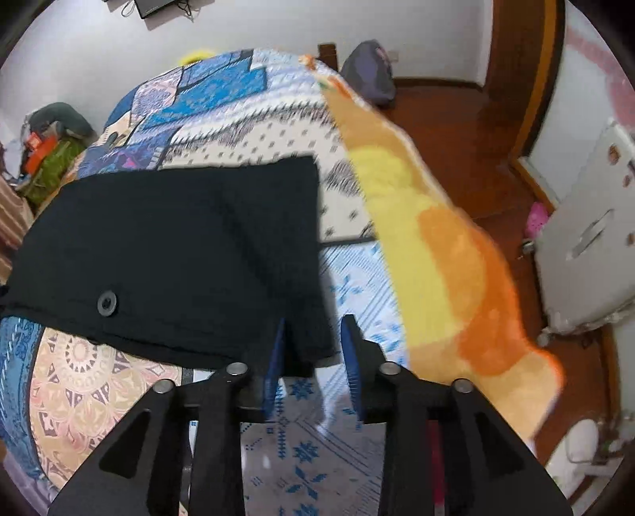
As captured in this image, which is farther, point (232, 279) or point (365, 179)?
point (365, 179)

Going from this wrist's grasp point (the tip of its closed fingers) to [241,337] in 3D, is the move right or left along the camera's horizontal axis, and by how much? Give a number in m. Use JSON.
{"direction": "left", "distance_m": 0.041}

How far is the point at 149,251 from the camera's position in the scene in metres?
0.156

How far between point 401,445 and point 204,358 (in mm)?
119

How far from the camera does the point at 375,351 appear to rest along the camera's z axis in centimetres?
9.1

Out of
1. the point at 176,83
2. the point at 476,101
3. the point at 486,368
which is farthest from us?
the point at 476,101

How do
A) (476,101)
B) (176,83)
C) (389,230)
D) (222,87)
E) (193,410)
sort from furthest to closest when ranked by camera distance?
1. (476,101)
2. (176,83)
3. (222,87)
4. (389,230)
5. (193,410)

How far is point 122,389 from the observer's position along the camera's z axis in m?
0.105

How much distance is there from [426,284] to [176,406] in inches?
6.21

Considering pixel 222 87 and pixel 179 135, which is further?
pixel 222 87

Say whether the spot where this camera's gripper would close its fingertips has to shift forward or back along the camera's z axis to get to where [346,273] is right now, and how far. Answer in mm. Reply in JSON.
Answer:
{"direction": "forward", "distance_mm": 33}

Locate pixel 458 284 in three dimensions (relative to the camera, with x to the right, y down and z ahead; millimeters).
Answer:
(107, 16, 153)

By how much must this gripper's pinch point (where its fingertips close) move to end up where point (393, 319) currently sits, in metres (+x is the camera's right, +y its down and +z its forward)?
(0.051, -0.001, 0.015)

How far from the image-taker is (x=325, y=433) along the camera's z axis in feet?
0.366

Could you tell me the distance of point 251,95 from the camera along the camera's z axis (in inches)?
12.81

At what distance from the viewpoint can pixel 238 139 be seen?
26.2cm

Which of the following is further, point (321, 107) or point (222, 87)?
point (222, 87)

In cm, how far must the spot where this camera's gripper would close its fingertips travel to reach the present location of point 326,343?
1.3

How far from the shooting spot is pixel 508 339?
0.136m

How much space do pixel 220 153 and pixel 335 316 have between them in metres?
0.233

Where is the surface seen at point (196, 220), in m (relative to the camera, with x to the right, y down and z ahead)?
(-0.090, -0.034, 0.176)

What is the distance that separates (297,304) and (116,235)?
0.171 meters

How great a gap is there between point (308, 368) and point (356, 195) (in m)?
0.143

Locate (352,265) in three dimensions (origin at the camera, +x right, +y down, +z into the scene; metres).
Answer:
(0.028, 0.002, 0.164)

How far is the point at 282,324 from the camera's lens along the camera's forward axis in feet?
0.352

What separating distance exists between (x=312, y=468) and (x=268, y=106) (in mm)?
385

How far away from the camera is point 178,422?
5.8 centimetres
